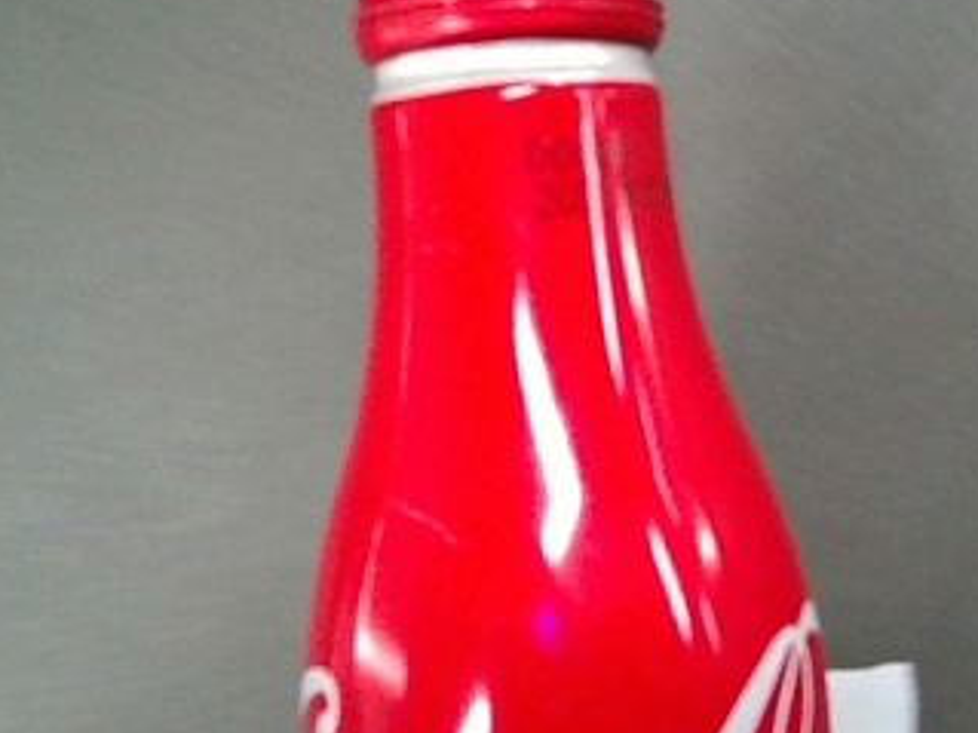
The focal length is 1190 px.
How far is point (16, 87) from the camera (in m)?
0.181
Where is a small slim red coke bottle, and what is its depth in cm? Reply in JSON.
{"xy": [568, 722], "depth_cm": 9.7}
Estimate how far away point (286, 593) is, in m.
0.186
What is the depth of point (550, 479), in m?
0.100
